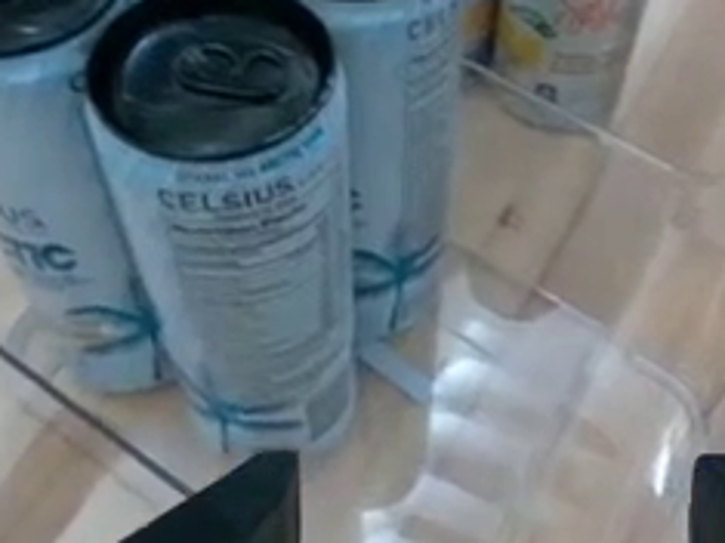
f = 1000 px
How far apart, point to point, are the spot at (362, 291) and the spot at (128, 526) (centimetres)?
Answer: 11.0 centimetres.
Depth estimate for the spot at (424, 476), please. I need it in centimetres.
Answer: 33.8 centimetres.
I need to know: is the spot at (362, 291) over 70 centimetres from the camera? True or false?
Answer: False.
